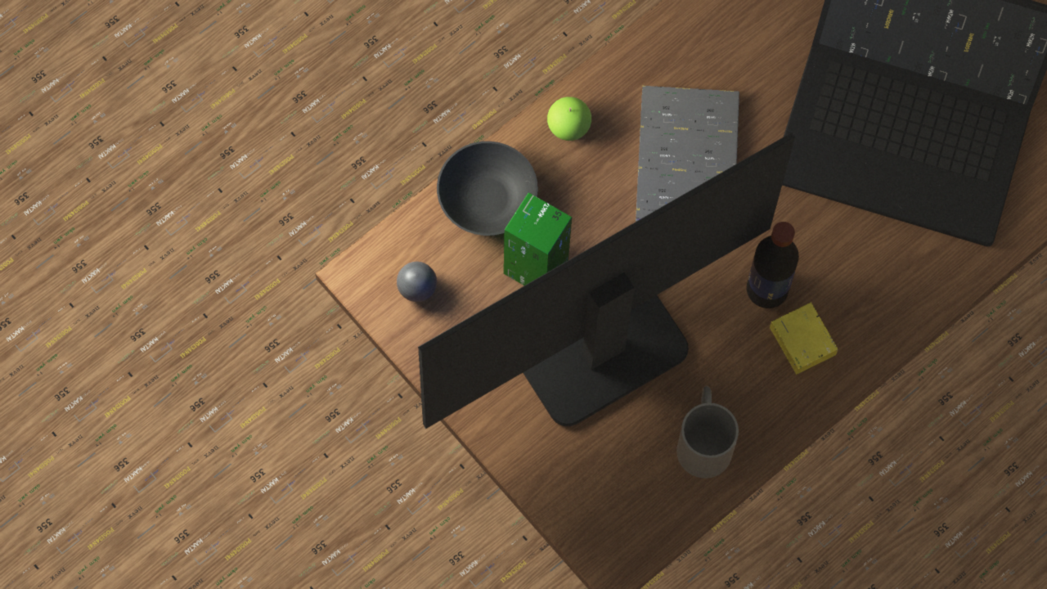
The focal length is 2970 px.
Input: Distance of the mug at <707, 438> from the lens? Tell me briefly.
Output: The range from the camera to the mug at <707, 438> is 4.10 metres.
Input: distance from camera to the ball at <416, 281>? Tell me briefly.
Output: The ball at <416, 281> lies at roughly 4.11 metres from the camera.
Input: Guess how far the book at <683, 141> is from the lens. Tell me briefly.
Output: The camera sees the book at <683, 141> at a depth of 4.23 metres.
Input: Camera distance of the point at <901, 114>? Tell me briefly.
Output: From the lens, the point at <901, 114> is about 4.25 metres away.
Input: How far is the point at <420, 172> from me, looking through this camera? Tell me briefly.
Output: Looking through the camera, the point at <420, 172> is about 5.11 metres away.
Input: How far off is the point at <535, 176> from the book at <683, 141>? Tell me briefly.
Output: The 3D distance between the book at <683, 141> and the point at <535, 176> comes to 0.22 metres.
